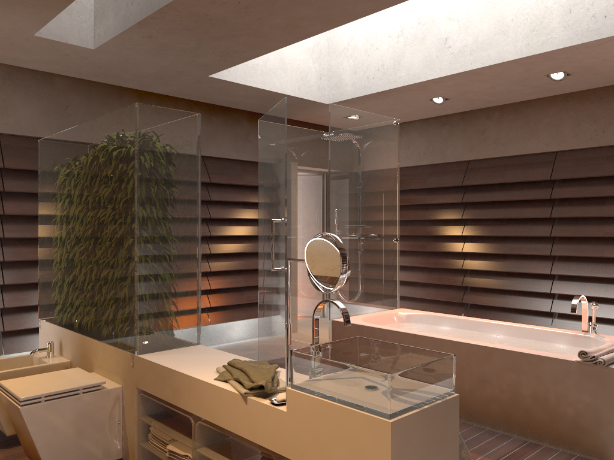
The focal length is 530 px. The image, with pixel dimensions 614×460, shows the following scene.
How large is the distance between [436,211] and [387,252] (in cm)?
189

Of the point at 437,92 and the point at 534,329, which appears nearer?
the point at 534,329

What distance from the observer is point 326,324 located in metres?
5.41

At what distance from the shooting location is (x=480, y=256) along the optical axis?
5.94 meters

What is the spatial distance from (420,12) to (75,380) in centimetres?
396

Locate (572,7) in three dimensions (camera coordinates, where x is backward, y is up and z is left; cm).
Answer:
(-373, 156, -187)

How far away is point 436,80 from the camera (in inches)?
181

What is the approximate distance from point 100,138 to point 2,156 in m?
2.06

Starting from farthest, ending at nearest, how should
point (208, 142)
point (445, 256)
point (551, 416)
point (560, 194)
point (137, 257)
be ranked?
point (445, 256) > point (208, 142) > point (560, 194) > point (551, 416) > point (137, 257)

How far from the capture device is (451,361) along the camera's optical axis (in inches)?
65.2

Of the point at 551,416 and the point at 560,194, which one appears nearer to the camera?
the point at 551,416

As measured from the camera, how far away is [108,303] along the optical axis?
2746 mm

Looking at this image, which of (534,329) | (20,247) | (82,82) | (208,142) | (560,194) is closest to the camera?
(534,329)

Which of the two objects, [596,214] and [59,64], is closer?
[59,64]

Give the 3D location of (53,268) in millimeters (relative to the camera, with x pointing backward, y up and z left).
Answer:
(-3354, -244, 1602)

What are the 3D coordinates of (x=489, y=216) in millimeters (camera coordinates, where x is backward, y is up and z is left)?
(-5780, 147, -1985)

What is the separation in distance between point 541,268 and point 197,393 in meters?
4.32

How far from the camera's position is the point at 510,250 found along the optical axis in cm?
562

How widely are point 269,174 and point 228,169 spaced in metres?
1.59

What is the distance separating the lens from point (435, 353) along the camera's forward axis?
1725 millimetres

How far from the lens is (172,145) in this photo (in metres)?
2.65

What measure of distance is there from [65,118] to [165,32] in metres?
1.74

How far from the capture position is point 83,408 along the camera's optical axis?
250 centimetres
